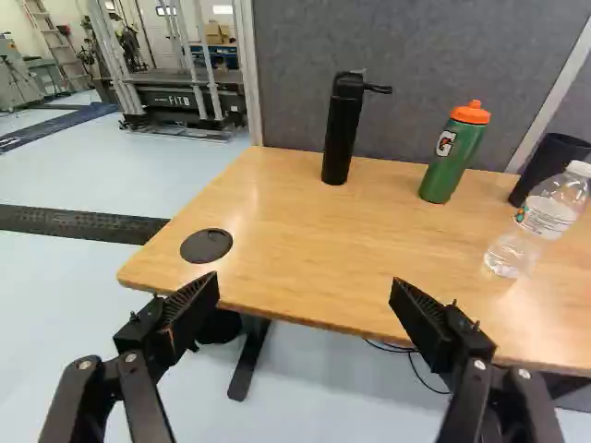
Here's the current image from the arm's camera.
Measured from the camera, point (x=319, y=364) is 0.940 meters away.
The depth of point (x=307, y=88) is 0.687 meters.
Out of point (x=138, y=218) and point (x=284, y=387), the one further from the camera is point (x=138, y=218).
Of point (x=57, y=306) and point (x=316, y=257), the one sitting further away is point (x=57, y=306).
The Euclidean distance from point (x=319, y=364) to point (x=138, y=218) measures 1.576 meters.
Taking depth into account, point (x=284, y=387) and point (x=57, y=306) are 1.189 meters apart.
